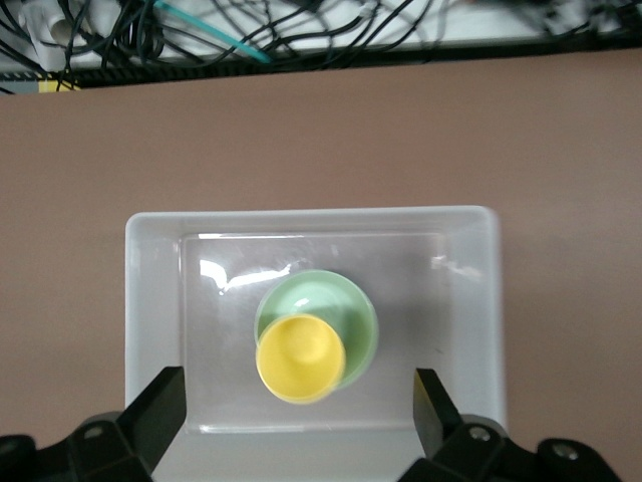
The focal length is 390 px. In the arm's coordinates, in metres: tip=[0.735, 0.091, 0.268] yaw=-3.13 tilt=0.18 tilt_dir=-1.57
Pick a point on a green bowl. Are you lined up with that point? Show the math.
Green bowl: at (322, 293)
Going straight down, the gripper lands at: (313, 333)
Gap right in the image ≈ 0.008 m
Gap up in the image ≈ 0.033 m
Image right, in the arm's axes = (cos(yaw), sin(yaw)) = (cos(-3.13), sin(-3.13)) = (-1.000, -0.012)
Image up, in the arm's axes = (-sin(yaw), cos(yaw)) = (0.012, -1.000)
Move = gap right × image right + gap up × image up = 0.008 × (-1.000, -0.012) + 0.033 × (0.012, -1.000) = (-0.008, -0.033) m
Target = tip + move = (0.735, 0.091) + (-0.008, -0.033) = (0.727, 0.058) m
Distance to move = √((-0.008)² + (-0.033)²) = 0.034 m
Lined up (within 0.02 m)? 0.034 ≥ 0.02, so no
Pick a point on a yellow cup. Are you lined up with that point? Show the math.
Yellow cup: at (299, 351)
Going straight down, the gripper lands at: (313, 333)
Gap right in the image ≈ -0.013 m
Gap up in the image ≈ -0.017 m
Image right, in the arm's axes = (cos(yaw), sin(yaw)) = (cos(-3.13), sin(-3.13)) = (-1.000, -0.012)
Image up, in the arm's axes = (-sin(yaw), cos(yaw)) = (0.012, -1.000)
Move = gap right × image right + gap up × image up = -0.013 × (-1.000, -0.012) + (-0.017) × (0.012, -1.000) = (0.013, 0.017) m
Target = tip + move = (0.735, 0.091) + (0.013, 0.017) = (0.748, 0.108) m
Distance to move = √(0.013² + 0.017²) = 0.021 m
Lined up (within 0.02 m)? 0.021 ≥ 0.02, so no
